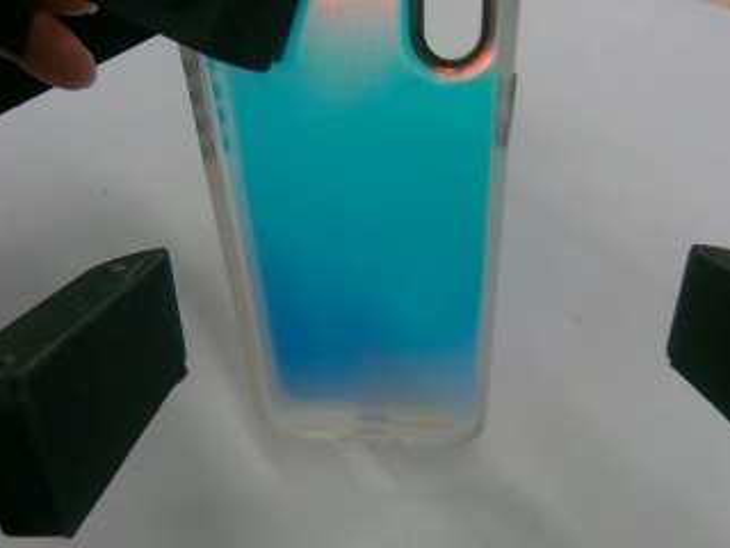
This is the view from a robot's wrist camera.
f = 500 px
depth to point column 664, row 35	0.302 meters.
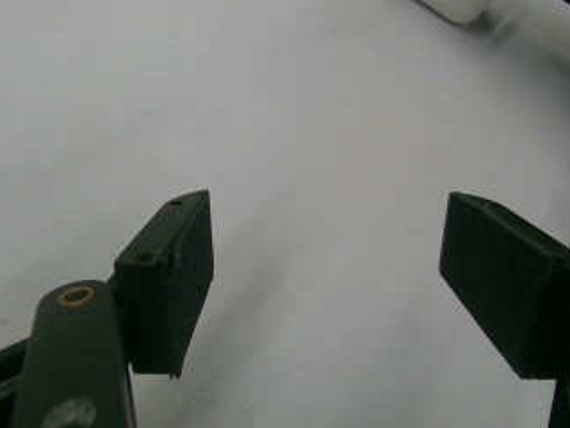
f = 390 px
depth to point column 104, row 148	0.171 meters.
